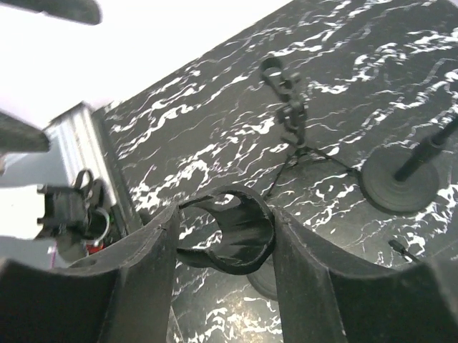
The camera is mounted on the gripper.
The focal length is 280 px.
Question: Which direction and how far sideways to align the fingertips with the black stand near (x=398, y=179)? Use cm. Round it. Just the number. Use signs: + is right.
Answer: 25

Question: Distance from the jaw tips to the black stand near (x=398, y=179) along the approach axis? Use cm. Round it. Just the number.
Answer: 18

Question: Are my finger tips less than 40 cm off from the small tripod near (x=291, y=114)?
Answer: Yes.

